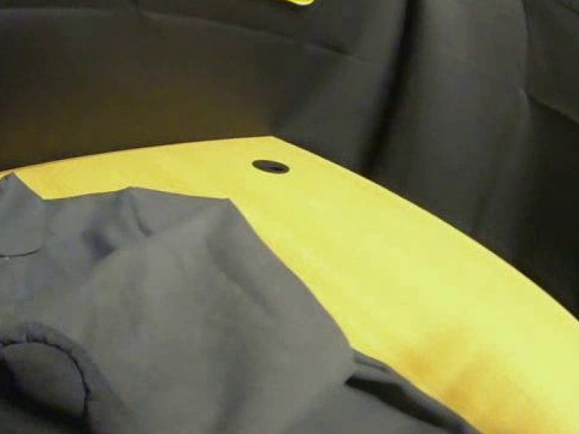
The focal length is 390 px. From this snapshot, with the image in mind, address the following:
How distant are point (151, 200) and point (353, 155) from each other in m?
0.539

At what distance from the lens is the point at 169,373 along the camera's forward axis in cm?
18.1

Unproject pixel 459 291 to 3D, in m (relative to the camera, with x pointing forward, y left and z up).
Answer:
(0.363, -0.180, -0.071)

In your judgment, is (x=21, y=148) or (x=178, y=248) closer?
(x=178, y=248)

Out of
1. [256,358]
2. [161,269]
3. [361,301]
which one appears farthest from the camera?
[361,301]

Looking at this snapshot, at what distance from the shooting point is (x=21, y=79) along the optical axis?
0.317 metres

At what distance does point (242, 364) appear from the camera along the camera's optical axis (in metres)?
0.191

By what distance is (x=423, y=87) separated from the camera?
0.626 m

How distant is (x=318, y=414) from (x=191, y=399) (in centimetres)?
7.1

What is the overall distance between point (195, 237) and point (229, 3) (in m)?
0.380

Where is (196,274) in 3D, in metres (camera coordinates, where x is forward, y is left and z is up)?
(0.250, 0.062, -0.044)

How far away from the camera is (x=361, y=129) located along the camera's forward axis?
0.744 m

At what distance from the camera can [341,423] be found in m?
0.186

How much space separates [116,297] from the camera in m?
0.213

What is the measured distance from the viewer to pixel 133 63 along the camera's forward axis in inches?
16.07

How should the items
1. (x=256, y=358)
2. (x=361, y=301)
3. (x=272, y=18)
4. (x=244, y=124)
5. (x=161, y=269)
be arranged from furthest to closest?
(x=244, y=124) → (x=272, y=18) → (x=361, y=301) → (x=161, y=269) → (x=256, y=358)

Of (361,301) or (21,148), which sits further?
(21,148)

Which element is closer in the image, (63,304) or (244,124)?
(63,304)

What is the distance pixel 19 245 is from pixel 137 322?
0.132 m

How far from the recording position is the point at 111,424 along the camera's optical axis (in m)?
0.120

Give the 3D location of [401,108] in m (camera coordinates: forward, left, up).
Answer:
(0.679, -0.224, 0.227)

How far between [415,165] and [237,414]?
58.6 centimetres

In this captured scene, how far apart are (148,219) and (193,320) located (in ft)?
0.383
